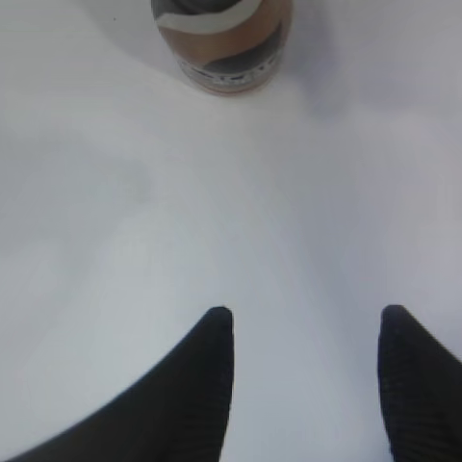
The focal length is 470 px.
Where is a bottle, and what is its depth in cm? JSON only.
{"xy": [225, 42], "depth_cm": 18.3}
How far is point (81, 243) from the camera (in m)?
0.273
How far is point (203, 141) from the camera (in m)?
0.276
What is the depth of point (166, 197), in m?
0.277
